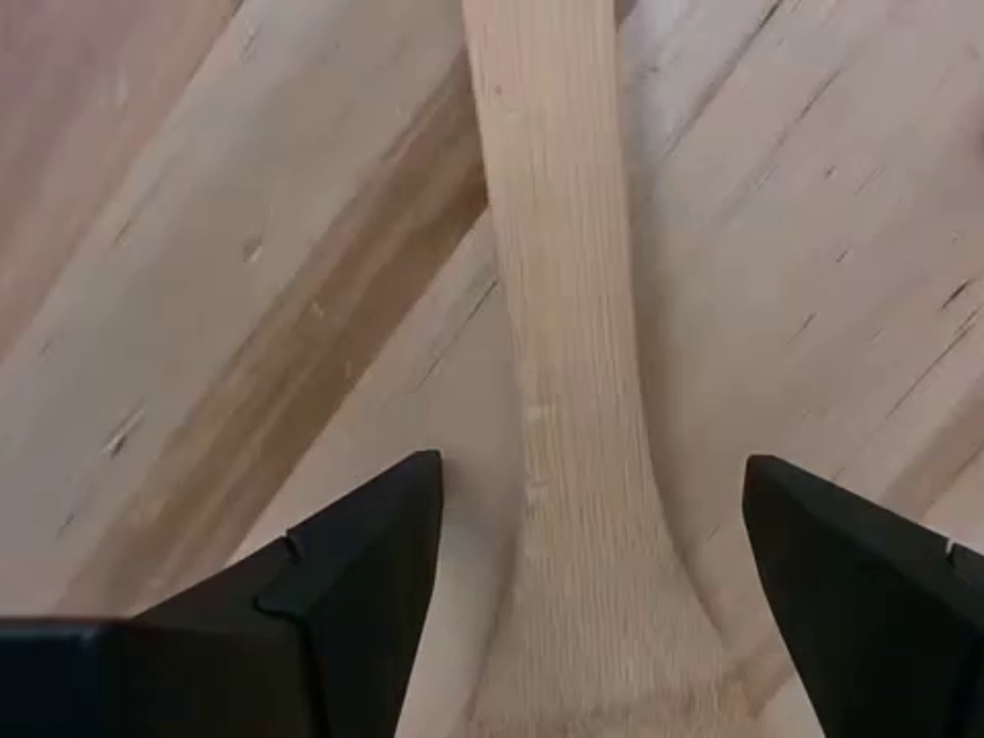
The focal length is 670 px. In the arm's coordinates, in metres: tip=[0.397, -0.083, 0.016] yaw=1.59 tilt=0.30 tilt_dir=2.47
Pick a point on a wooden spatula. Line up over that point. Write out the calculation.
Wooden spatula: pixel (566, 351)
Where the gripper would land: (590, 490)
Offset right in the image ≈ -0.006 m
Offset up in the image ≈ 0.023 m
Image right, in the arm's axes = (cos(yaw), sin(yaw)) = (cos(1.59), sin(1.59)) = (-0.019, 1.000)
Image up, in the arm's axes = (-sin(yaw), cos(yaw)) = (-1.000, -0.019)
Move = offset right × image right + offset up × image up = -0.006 × (-0.019, 1.000) + 0.023 × (-1.000, -0.019) = (-0.023, -0.006) m
Goal = tip + move = (0.397, -0.083) + (-0.023, -0.006) = (0.374, -0.089) m
Length of the move = √((-0.023)² + (-0.006)²) = 0.024 m
Already lined up (within 0.02 m)? 0.024 ≥ 0.02, so no
